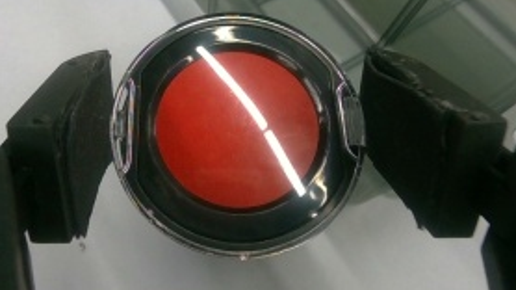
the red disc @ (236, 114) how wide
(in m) ~0.035 m
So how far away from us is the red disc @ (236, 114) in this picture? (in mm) ~88 mm
